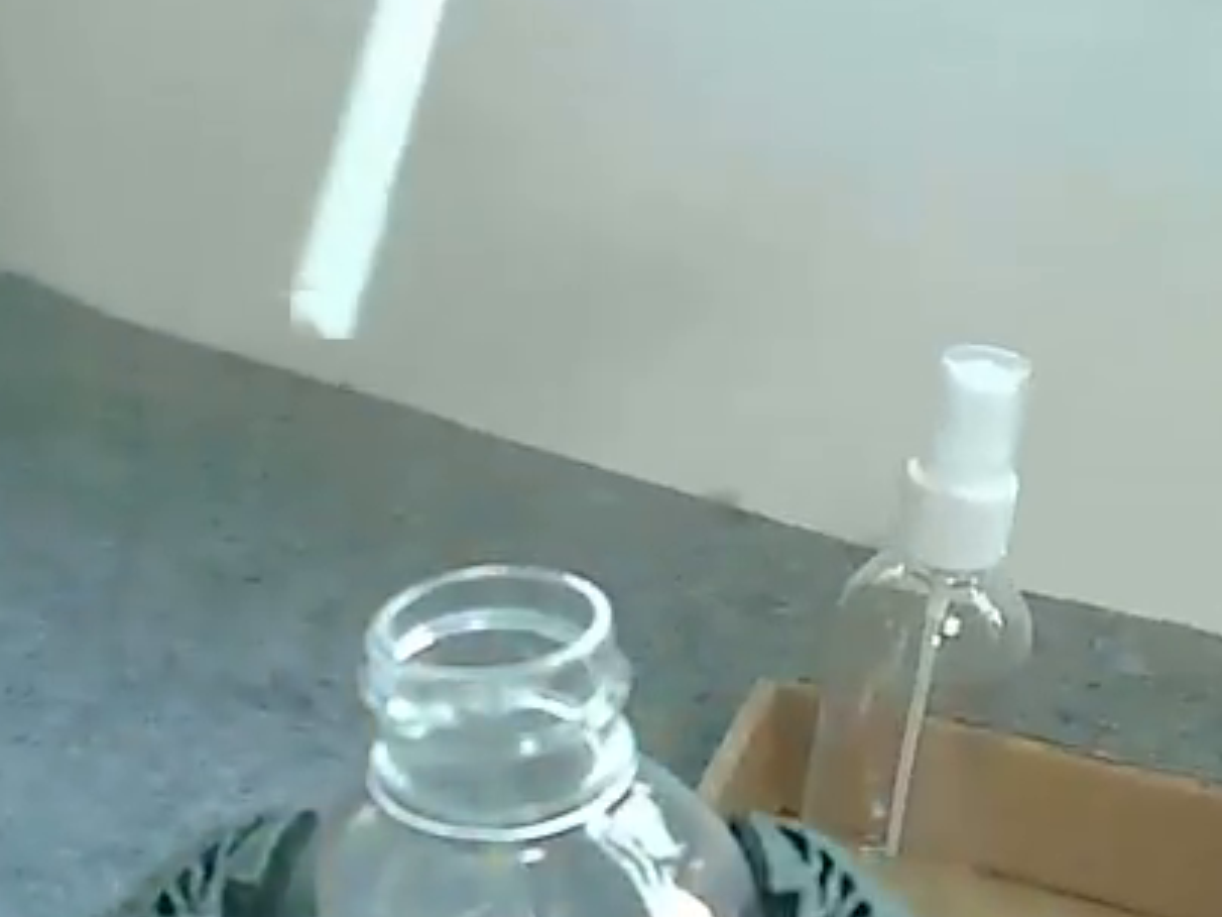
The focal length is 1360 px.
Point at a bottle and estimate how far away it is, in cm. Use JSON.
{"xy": [933, 618], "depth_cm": 28.0}
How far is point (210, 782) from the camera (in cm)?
36.4
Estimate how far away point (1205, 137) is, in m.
0.40
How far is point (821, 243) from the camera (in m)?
0.47
